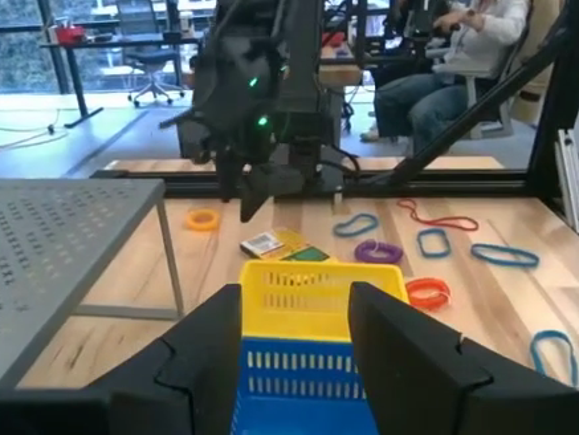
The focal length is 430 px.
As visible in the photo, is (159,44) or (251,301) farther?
(159,44)

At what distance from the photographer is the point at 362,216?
2.095 ft

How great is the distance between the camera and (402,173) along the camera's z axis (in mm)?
687

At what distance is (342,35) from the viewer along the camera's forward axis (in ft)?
6.62

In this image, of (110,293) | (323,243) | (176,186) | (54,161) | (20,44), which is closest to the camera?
(110,293)

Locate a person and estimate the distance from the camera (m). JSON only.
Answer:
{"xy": [469, 23], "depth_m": 1.882}

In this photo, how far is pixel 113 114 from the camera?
4357 mm

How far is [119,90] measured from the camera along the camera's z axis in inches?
167.67

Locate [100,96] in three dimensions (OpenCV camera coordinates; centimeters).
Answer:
(-194.0, -123.9, 427.4)

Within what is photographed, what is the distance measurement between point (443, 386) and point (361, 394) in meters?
0.31

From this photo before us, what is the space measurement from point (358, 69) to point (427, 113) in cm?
51.0

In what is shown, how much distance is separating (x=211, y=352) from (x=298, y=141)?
603mm

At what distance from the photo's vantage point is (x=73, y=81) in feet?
13.52

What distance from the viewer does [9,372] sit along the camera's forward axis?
0.18 m

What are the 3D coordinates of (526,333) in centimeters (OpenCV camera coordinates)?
(22.6, 11.1, 42.2)

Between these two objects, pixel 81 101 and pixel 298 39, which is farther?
pixel 81 101

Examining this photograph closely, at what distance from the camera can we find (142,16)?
12.551 ft

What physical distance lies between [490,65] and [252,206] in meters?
1.83
